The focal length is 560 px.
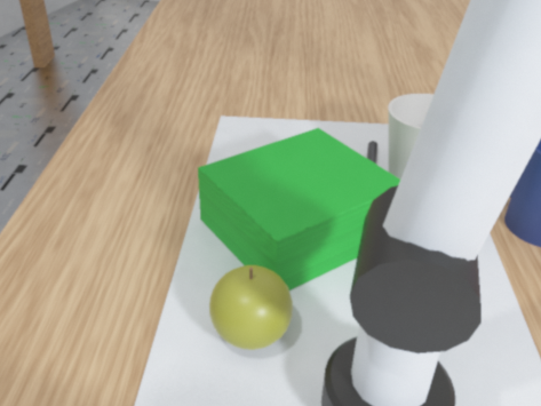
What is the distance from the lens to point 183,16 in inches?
43.06

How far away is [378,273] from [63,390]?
0.838 feet

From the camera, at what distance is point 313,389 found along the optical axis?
409 millimetres

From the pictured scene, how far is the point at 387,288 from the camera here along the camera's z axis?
286 millimetres

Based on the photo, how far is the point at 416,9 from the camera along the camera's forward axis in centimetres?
115.2

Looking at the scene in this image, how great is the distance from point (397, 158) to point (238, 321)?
276 millimetres

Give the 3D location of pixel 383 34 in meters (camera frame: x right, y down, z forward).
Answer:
(0.205, -0.306, 1.026)

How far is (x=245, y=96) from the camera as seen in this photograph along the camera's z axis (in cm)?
80.4

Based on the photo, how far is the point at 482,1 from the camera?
222 millimetres

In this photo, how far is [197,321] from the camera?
0.46 m

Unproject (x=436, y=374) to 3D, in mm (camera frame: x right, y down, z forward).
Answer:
(110, 114, 381)

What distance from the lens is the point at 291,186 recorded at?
0.51 m

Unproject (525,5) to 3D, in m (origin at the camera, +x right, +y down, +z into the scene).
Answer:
(0.093, -0.072, 0.208)

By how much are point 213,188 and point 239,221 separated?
0.05m

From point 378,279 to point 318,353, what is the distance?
170 mm

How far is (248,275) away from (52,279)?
19.3 centimetres

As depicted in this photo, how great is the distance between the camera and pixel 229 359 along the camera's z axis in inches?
16.83
